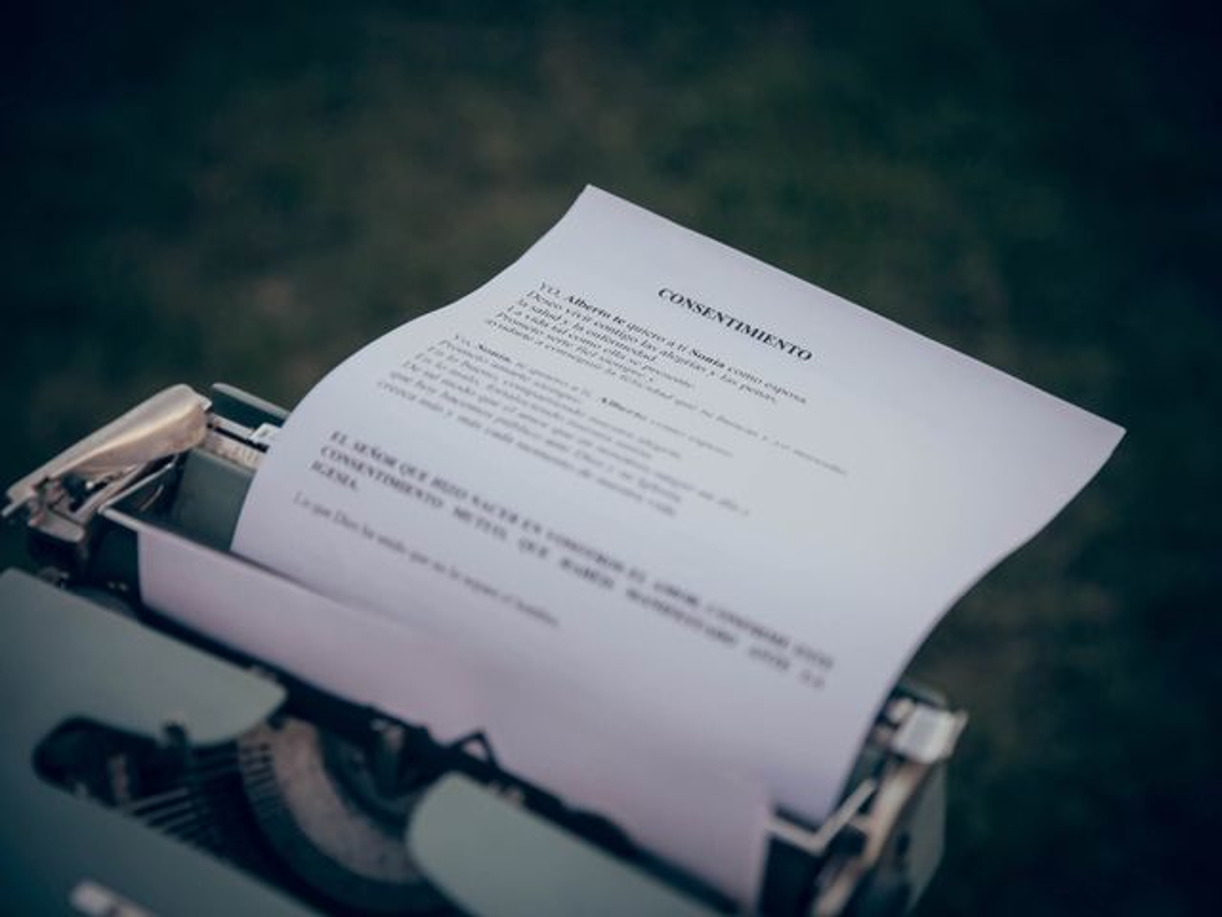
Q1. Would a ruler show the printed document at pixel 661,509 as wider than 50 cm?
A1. Nope.

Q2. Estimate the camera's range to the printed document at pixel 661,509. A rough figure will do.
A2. 52 cm, roughly.

